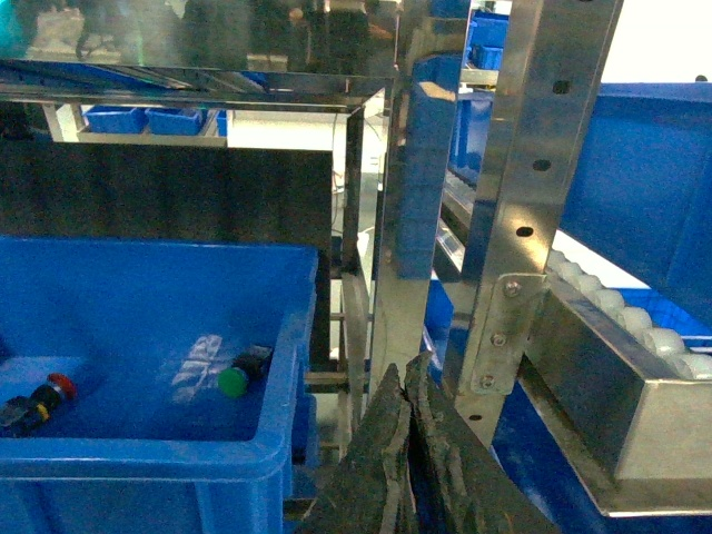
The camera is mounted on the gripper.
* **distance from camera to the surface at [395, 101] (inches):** 9.3
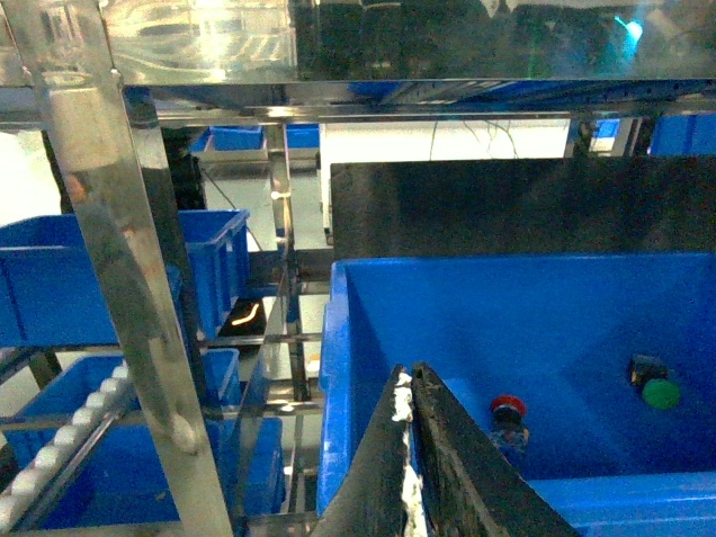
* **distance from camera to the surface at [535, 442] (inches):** 18.6
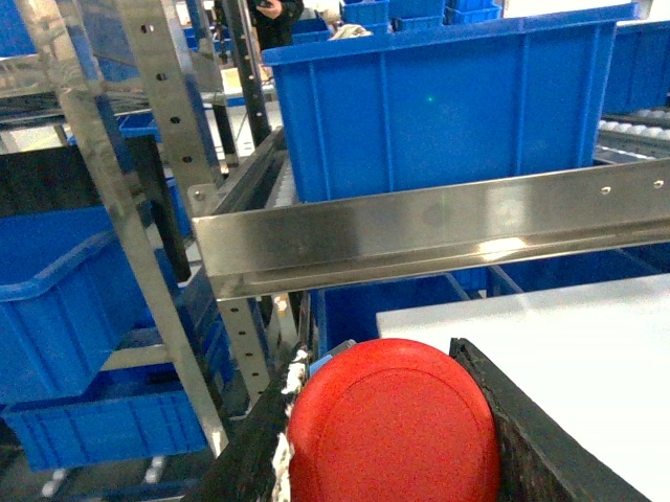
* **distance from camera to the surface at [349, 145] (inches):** 17.0
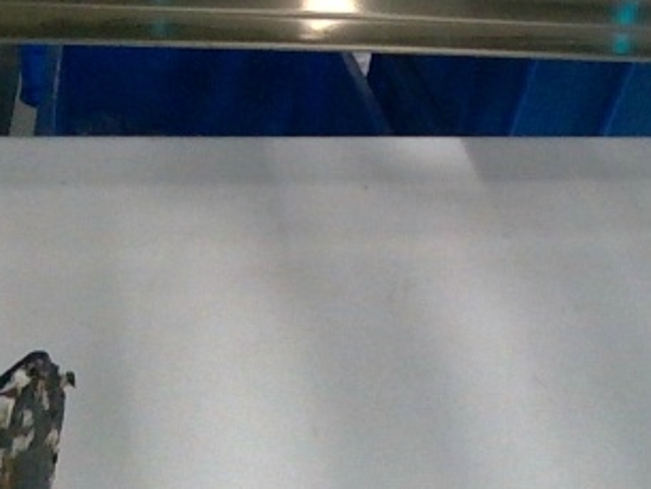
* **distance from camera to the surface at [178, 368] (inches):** 13.3
